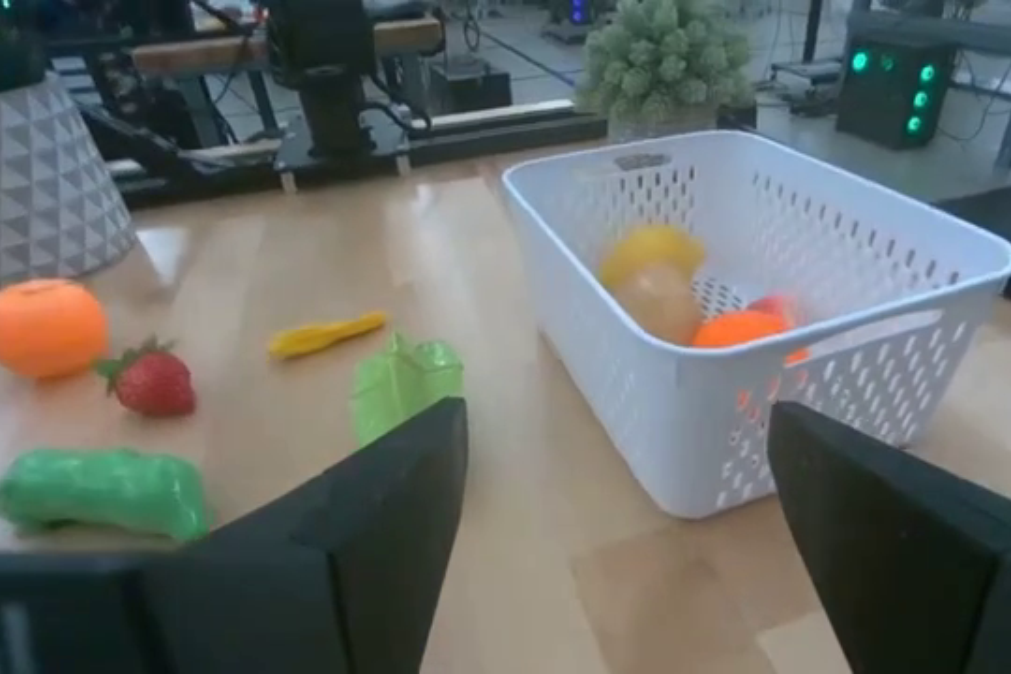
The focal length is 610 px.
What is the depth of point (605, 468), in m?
0.260
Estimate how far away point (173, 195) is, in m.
0.556
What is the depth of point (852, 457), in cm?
8.5
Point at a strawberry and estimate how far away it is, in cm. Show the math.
Pixel: (146, 375)
Opposite edges: (132, 349), (164, 417)
Size in pixels = sqrt((164 - 132)**2 + (417 - 349)**2) = 75 px
Physical size ~ 3.6 cm
Distance = focal length * physical size / size in pixels = 610 * 3.6 / 75 = 29.3 cm
